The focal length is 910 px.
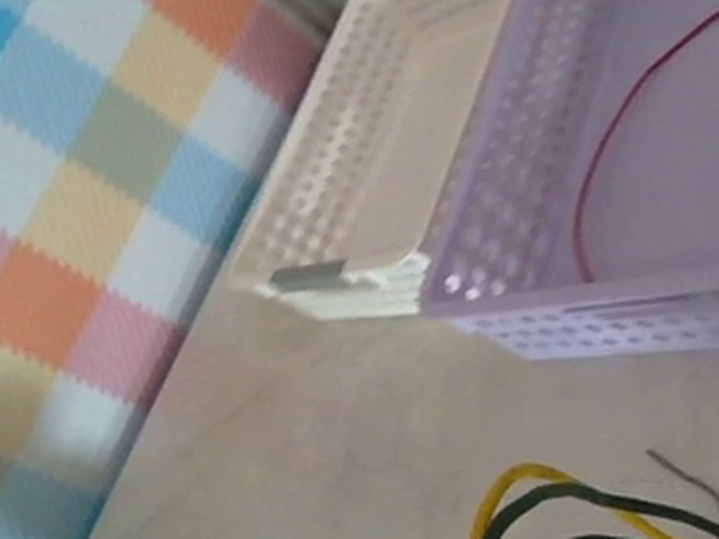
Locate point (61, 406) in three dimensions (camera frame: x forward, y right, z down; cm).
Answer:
(84.6, -26.8, 12.5)

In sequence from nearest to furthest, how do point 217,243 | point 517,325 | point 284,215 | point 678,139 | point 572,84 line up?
point 517,325 → point 678,139 → point 572,84 → point 284,215 → point 217,243

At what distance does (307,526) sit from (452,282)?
206mm

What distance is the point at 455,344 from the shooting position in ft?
1.849

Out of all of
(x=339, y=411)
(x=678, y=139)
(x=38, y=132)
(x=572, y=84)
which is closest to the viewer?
(x=678, y=139)

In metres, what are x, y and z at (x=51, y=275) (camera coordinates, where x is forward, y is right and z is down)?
(0.844, -0.274, 0.006)

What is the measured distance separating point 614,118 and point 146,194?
50.7 cm

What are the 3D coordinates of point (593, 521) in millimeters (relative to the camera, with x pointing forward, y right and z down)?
(421, 112, 121)

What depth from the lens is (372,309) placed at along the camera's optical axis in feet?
2.037

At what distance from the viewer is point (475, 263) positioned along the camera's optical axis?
0.492 meters

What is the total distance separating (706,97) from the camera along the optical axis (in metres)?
0.501

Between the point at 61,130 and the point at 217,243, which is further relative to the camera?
the point at 217,243

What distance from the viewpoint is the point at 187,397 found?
0.801 metres

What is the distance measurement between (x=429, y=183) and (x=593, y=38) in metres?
0.160

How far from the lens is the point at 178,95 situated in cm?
92.5

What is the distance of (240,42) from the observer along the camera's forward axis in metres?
0.968

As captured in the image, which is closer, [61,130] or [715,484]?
[715,484]

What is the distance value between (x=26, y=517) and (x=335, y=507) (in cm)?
38.3

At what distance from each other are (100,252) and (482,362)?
0.465 meters

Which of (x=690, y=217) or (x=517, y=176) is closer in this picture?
(x=690, y=217)

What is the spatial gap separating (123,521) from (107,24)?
457mm

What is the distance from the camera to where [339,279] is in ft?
1.813

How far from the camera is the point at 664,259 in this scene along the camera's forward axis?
0.465 m
